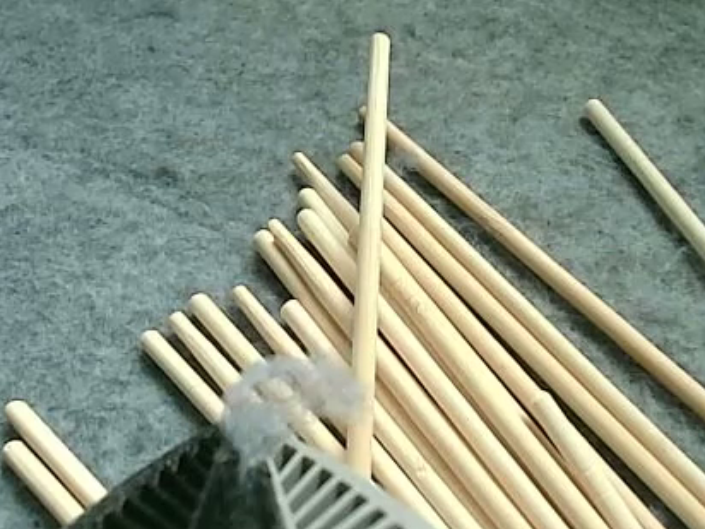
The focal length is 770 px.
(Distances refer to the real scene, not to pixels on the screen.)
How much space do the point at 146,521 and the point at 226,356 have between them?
0.091 metres

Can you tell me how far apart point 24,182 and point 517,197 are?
0.141 meters

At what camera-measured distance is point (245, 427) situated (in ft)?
0.417

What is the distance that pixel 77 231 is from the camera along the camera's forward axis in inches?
8.16

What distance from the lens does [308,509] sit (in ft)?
0.341

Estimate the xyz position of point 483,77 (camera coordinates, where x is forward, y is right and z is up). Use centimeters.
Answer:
(25.3, 4.1, 5.8)

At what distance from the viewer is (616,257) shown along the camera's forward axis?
21.9 cm

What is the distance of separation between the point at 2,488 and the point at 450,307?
11.6 centimetres

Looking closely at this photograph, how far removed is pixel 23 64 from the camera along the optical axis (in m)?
0.240

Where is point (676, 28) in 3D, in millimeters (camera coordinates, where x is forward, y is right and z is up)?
(274, 107, 78)

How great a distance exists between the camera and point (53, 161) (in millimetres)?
220

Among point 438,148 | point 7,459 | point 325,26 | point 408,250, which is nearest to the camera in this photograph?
point 7,459

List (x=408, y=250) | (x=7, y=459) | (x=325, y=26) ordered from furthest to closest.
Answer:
(x=325, y=26) > (x=408, y=250) > (x=7, y=459)

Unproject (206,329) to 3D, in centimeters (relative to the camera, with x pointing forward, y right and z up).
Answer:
(19.4, -3.7, -1.7)

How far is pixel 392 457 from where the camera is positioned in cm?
17.8

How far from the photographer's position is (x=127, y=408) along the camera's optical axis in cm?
18.1

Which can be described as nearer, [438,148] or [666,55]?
[438,148]

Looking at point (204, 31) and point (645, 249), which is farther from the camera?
point (204, 31)

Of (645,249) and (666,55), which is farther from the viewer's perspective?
(666,55)

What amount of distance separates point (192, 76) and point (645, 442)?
0.544 feet

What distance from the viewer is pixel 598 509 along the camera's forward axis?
0.573ft

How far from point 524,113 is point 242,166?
3.49 inches

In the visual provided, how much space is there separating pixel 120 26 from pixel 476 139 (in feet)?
0.395
